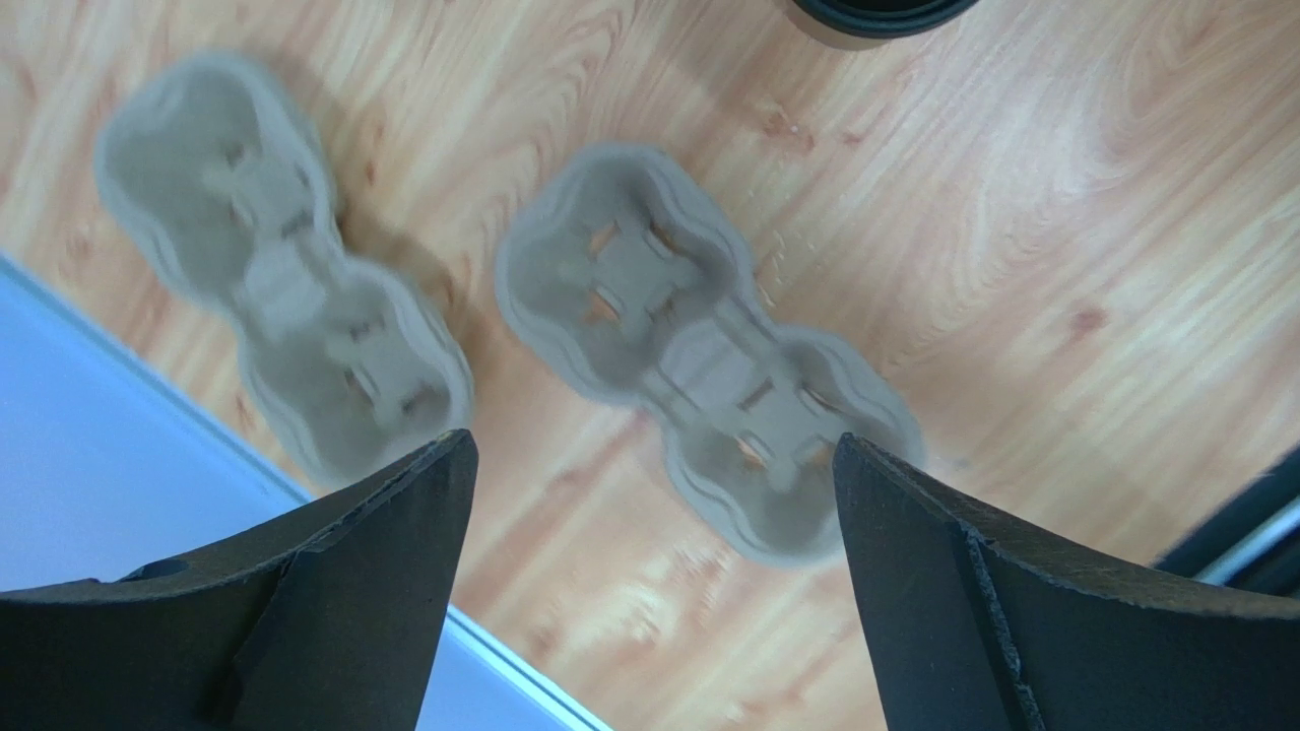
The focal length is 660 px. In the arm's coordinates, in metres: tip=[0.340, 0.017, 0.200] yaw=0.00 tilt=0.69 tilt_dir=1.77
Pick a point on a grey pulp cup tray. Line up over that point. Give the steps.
Grey pulp cup tray: pixel (625, 260)
Going straight down, the gripper lands at: (712, 349)
Error right in the image: about -0.048 m
Error up in the image: about 0.037 m
Image right, in the arm's axes = (cos(yaw), sin(yaw)) = (cos(0.00), sin(0.00)) = (1.000, 0.000)
Image up, in the arm's axes = (-sin(yaw), cos(yaw)) = (0.000, 1.000)
Move = error right * image right + error up * image up = -0.048 * (1.000, 0.000) + 0.037 * (0.000, 1.000) = (-0.048, 0.037) m
New position = tip + move = (0.340, 0.017) + (-0.048, 0.037) = (0.292, 0.054) m
Length of the move = sqrt((-0.048)^2 + 0.037^2) = 0.061 m
Lined up before the move (within 0.02 m)? 0.061 >= 0.02, so no
